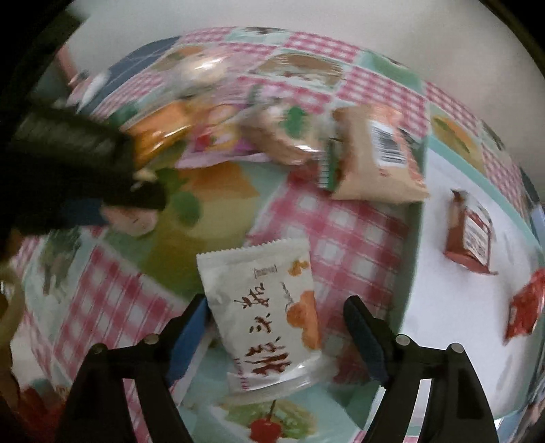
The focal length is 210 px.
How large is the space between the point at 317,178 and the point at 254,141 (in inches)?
1.94

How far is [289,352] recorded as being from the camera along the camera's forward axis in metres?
0.093

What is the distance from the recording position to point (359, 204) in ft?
0.468

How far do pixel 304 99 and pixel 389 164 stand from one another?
0.132 m

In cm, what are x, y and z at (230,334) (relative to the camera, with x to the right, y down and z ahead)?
(-2.2, 4.6, 9.4)

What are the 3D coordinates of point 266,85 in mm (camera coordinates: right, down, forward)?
(-11, -180, 194)

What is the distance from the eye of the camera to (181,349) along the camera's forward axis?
2.72 inches

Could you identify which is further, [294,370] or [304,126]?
[304,126]

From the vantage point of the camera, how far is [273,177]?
0.488 feet

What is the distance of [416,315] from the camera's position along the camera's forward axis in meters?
0.114

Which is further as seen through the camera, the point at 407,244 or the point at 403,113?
the point at 403,113

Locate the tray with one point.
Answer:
[453,307]

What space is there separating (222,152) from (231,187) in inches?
1.05

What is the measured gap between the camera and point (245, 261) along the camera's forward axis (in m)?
0.104

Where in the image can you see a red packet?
(525,307)

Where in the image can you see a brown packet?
(472, 239)

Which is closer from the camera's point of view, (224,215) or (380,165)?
(380,165)

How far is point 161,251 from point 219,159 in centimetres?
7.4

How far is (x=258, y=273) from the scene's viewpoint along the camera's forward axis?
0.102m

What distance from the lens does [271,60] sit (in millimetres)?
220
